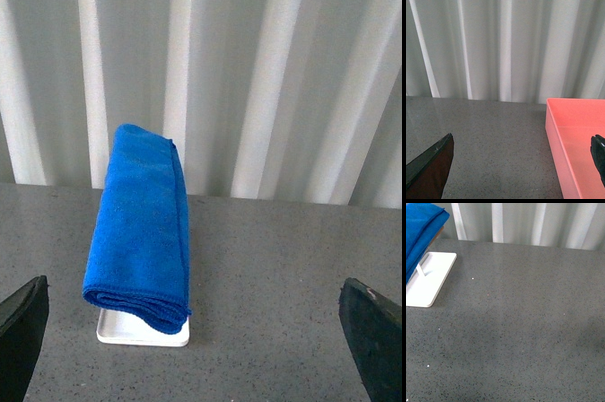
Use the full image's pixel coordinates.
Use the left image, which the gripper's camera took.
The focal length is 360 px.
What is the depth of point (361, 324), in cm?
9.0
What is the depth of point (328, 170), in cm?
68.9
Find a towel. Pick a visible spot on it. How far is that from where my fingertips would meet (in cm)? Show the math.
Where the fingertips would meet: at (189, 291), depth: about 10.2 cm
Towel: at (139, 229), depth: about 35.1 cm
Ahead = object depth - fingertip depth = 35.1 - 10.2 = 24.9 cm
Right of the fingertips: about -2.7 cm
Down from the fingertips: about -0.9 cm
Total distance = sqrt(ahead^2 + right^2 + down^2) = sqrt(24.9^2 + (-2.7)^2 + (-0.9)^2) = 25.1 cm
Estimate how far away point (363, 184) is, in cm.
72.8
